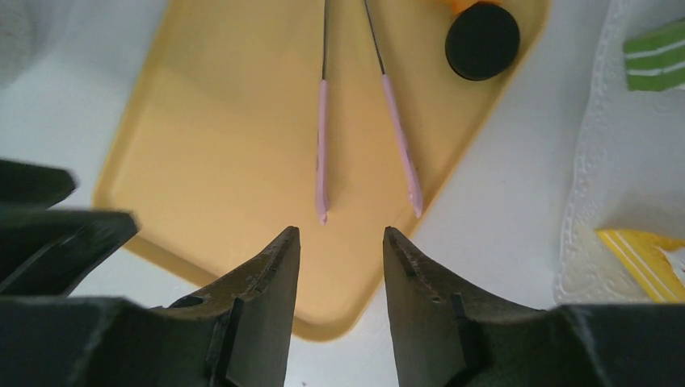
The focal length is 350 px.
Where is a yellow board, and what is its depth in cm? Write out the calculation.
Location: (226, 136)
Opposite edges: (156, 33), (447, 179)
Size in the image = √((447 − 156)² + (179 − 33)²) = 326 px
True size ≈ 23.0 cm
Depth = focal length × true size ÷ size in the image = 350 × 23.0 ÷ 326 = 24.7 cm
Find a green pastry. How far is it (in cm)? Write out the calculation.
Location: (656, 64)
Opposite edges: (653, 29), (653, 91)
Size in the image = 91 − 29 = 62 px
True size ≈ 3.9 cm
Depth = focal length × true size ÷ size in the image = 350 × 3.9 ÷ 62 = 22.0 cm
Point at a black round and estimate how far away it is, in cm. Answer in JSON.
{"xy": [482, 40], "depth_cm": 22.4}
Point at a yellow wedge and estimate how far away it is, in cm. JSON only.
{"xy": [642, 258], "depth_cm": 23.8}
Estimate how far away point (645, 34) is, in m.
0.223
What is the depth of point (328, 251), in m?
0.272
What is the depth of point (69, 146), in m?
0.260
